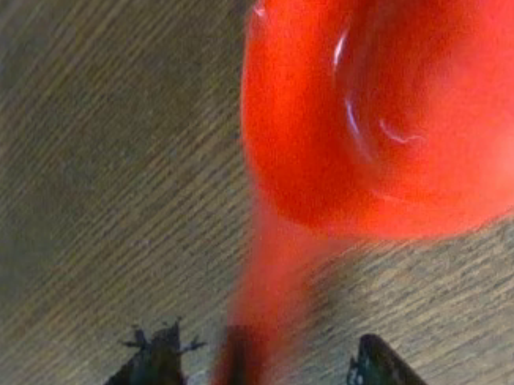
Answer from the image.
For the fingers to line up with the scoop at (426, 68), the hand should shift three centimetres right.
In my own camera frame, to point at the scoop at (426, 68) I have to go up.
